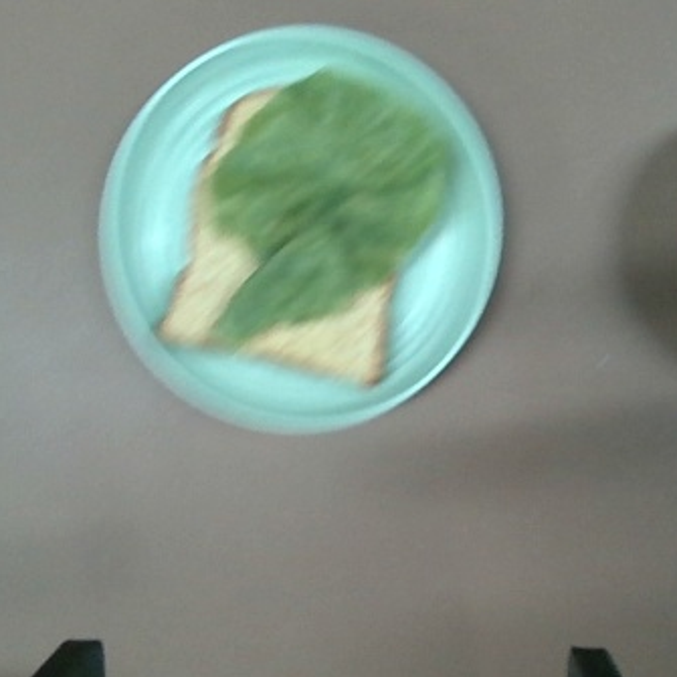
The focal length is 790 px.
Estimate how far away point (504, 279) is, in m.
0.419
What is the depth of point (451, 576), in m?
0.434
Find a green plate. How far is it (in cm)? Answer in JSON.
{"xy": [445, 285], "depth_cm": 41.0}
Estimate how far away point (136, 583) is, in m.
0.441
